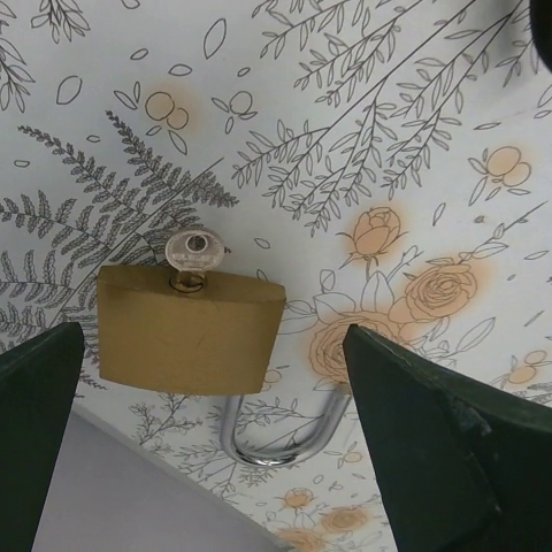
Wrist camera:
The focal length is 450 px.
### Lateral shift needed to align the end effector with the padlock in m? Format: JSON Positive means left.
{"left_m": 0.009}

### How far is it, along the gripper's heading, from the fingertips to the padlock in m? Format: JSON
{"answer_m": 0.007}

